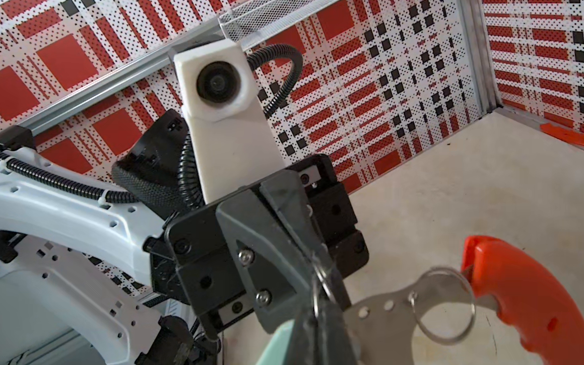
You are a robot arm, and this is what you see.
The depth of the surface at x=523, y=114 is 71.9 centimeters.
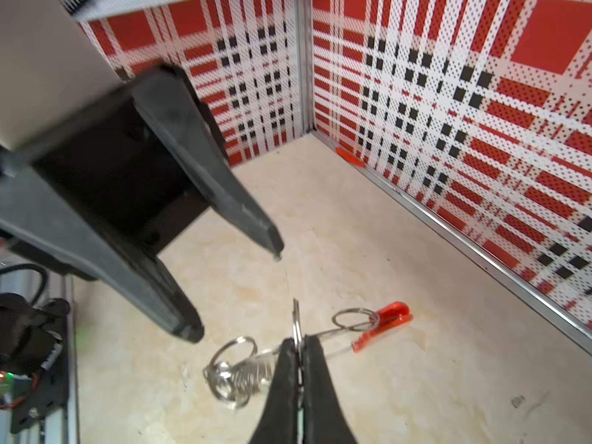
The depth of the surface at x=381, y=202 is 61.2 centimeters.
